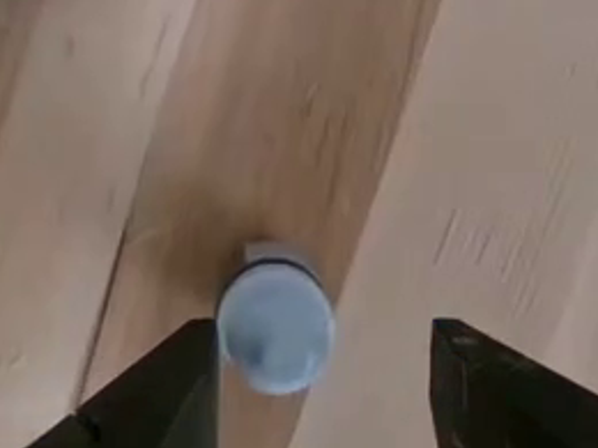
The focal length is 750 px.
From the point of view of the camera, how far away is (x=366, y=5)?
0.460 feet

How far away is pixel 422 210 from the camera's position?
146 millimetres

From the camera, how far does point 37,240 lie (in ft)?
0.457

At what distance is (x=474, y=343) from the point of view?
3.81 inches

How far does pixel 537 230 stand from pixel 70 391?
9.6 cm

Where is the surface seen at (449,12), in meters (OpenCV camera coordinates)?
(0.028, -0.040, 0.142)

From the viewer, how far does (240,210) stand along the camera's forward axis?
143mm

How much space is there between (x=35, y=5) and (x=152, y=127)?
0.101 feet

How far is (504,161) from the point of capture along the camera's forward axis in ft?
0.479

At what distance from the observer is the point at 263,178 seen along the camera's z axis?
5.60 inches

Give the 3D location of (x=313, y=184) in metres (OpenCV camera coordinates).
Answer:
(0.003, -0.008, 0.143)

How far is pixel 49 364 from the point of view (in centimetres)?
14.2

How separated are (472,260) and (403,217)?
0.053 ft

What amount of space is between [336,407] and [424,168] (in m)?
0.050

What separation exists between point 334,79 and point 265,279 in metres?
0.048

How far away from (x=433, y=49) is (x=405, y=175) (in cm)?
2.4

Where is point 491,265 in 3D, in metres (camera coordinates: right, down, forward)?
(0.037, 0.008, 0.148)

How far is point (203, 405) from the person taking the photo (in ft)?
0.292
